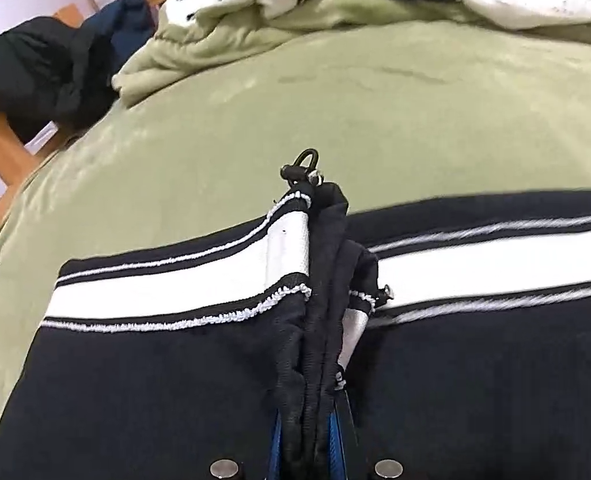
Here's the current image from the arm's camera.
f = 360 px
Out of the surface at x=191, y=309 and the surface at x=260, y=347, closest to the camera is the surface at x=260, y=347.
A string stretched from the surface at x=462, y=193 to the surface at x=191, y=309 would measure 18.3 centimeters.
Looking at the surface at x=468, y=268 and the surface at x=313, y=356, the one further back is the surface at x=468, y=268.
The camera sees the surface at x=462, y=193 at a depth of 21.7 centimeters.
